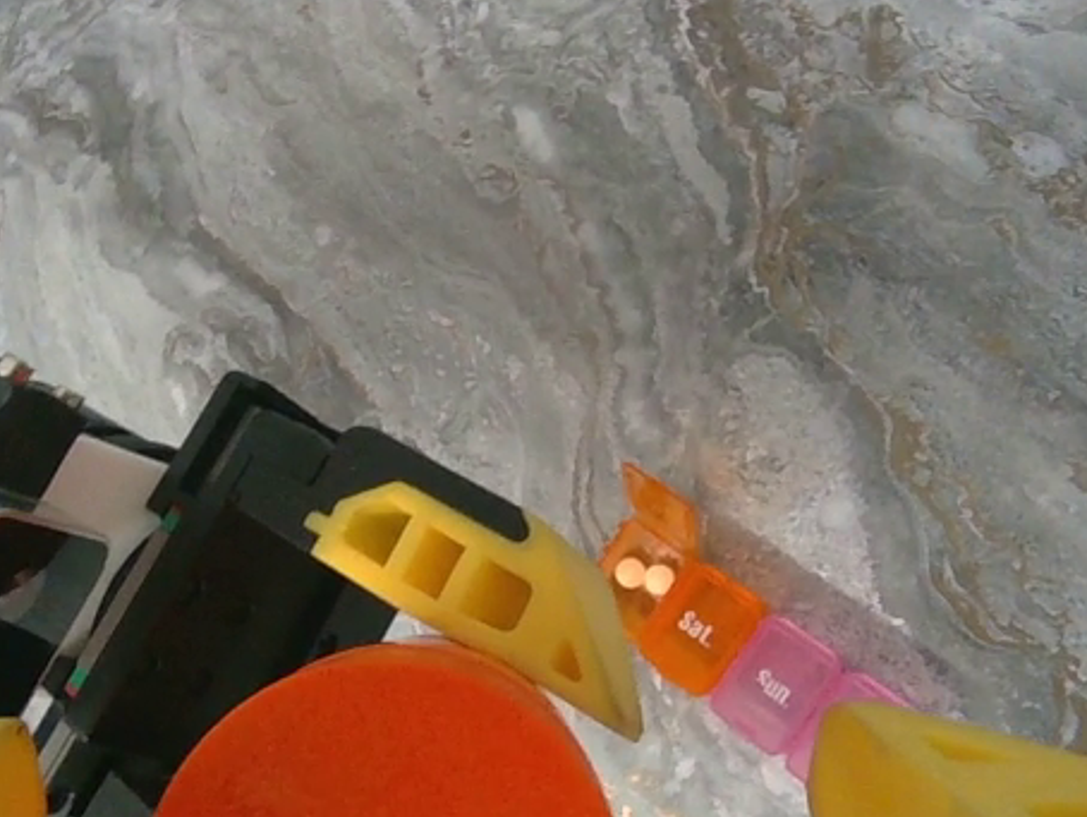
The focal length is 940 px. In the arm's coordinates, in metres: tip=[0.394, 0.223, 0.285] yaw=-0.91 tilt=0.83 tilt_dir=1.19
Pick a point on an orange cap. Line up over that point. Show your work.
Orange cap: at (393, 813)
Going straight down, the gripper lands at: (461, 747)
Offset right in the image ~ -0.008 m
Offset up in the image ~ -0.007 m
Image right, in the arm's axes = (cos(yaw), sin(yaw)) = (cos(-0.91), sin(-0.91)) = (0.614, -0.790)
Image up, in the arm's axes = (-sin(yaw), cos(yaw)) = (0.790, 0.614)
Move = offset right * image right + offset up * image up = -0.008 * (0.614, -0.790) + (-0.007) * (0.790, 0.614) = (-0.010, 0.002) m
Goal = tip + move = (0.394, 0.223) + (-0.010, 0.002) = (0.384, 0.225) m
Length of the move = sqrt((-0.010)**2 + 0.002**2) = 0.010 m
Lined up to begin with (within 0.02 m)? 0.010 < 0.02, so yes
